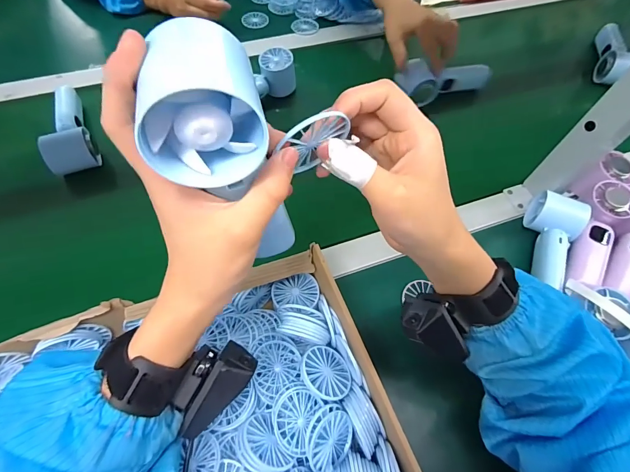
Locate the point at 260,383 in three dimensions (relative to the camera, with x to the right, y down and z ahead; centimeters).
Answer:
(-5.0, 13.4, 31.9)

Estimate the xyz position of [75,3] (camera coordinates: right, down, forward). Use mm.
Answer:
(-462, -449, 674)

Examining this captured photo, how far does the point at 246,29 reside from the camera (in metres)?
0.681

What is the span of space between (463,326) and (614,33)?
72.2cm

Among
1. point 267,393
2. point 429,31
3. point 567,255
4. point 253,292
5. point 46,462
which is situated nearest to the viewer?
point 46,462

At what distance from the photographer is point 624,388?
0.867 feet

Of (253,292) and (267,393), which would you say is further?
(253,292)

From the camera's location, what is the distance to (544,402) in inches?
11.56

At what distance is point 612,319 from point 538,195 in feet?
0.595

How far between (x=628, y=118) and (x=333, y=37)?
497mm

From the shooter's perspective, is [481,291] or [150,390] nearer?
[150,390]

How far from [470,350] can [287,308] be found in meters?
0.169

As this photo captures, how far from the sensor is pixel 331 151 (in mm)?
205

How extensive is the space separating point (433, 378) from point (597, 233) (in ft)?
0.909

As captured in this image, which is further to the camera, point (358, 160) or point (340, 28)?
point (340, 28)

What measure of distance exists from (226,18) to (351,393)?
695mm

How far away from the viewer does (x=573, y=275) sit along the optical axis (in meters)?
0.414

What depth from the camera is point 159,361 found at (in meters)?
0.212

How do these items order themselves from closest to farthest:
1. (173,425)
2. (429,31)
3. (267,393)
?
(173,425), (267,393), (429,31)

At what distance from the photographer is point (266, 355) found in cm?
33.5

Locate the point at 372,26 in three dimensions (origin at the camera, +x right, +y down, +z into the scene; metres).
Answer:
(0.116, -0.423, 0.704)

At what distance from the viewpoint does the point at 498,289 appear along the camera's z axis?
0.835 ft

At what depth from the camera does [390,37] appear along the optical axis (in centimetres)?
55.8
